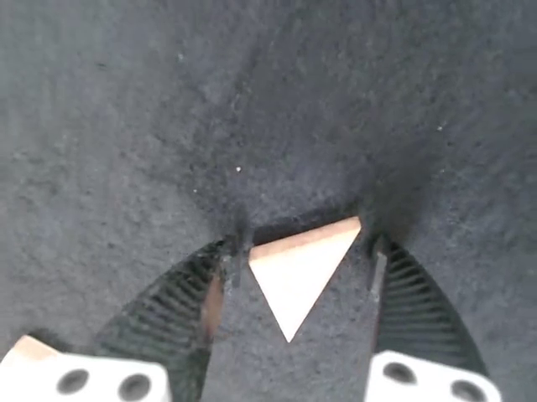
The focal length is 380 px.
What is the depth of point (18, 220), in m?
0.125
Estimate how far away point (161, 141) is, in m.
0.108
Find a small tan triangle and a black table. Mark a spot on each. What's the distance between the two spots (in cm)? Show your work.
Small tan triangle: pixel (298, 271), depth ≈ 11.2 cm
Black table: pixel (127, 100), depth ≈ 10.4 cm
Difference in the image plane ≈ 6.7 cm
Depth difference = 11.2 - 10.4 = 0.8 cm
Distance = √(difference in the image plane² + depth difference²) = √(6.7² + 0.8²) = 6.7 cm
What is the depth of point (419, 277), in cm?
9.8
